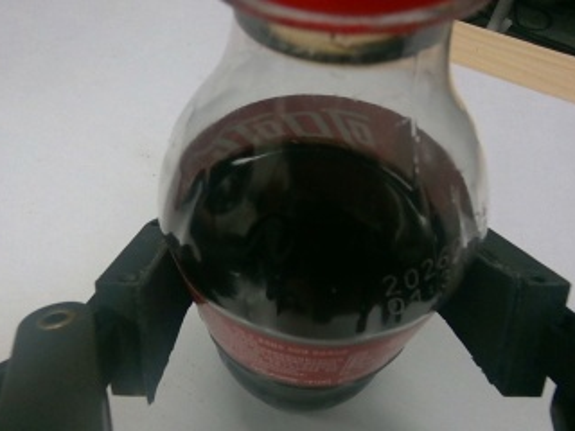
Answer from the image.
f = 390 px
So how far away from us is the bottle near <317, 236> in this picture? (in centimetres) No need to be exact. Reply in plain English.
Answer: From where the picture was taken, the bottle near <317, 236> is about 7cm away.
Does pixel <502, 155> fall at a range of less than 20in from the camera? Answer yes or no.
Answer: Yes.
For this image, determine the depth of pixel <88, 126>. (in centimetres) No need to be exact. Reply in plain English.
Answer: From the lens, pixel <88, 126> is about 23cm away.
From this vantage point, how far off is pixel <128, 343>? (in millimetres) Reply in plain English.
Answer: Looking through the camera, pixel <128, 343> is about 72mm away.
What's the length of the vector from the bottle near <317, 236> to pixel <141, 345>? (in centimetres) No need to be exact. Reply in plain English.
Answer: The straight-line distance between the bottle near <317, 236> and pixel <141, 345> is 4cm.
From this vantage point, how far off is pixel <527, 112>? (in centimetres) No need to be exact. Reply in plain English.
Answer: The distance from the camera to pixel <527, 112> is 24cm.
